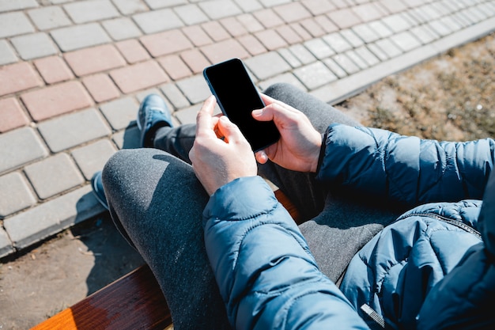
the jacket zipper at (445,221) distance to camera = 664 mm
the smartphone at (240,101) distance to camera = 839 mm
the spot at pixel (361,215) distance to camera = 780 mm
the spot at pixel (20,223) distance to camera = 962 mm
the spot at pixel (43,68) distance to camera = 1175 mm
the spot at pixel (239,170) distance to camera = 718 mm
